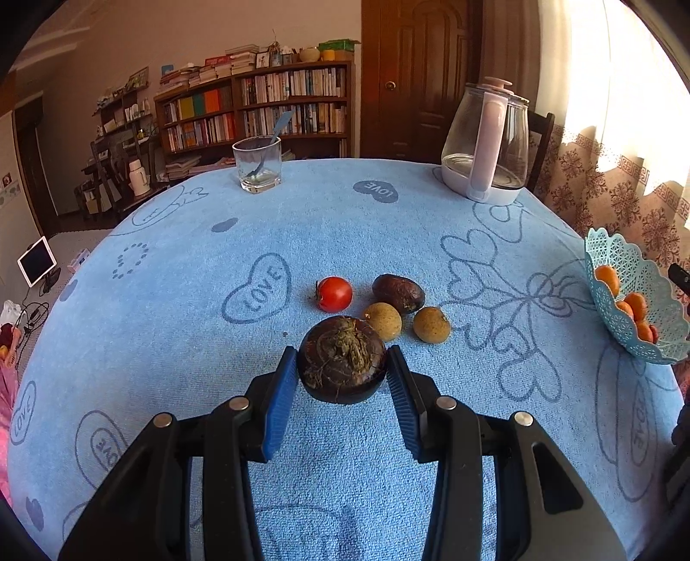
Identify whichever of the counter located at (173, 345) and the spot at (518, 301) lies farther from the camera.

the spot at (518, 301)

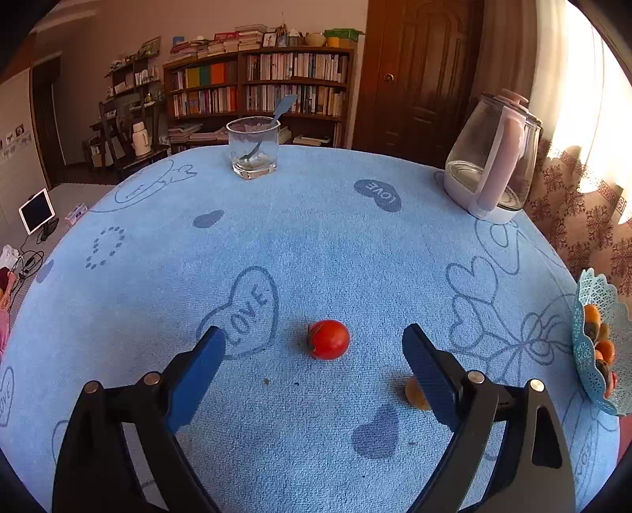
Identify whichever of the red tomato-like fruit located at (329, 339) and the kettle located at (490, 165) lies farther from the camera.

the kettle

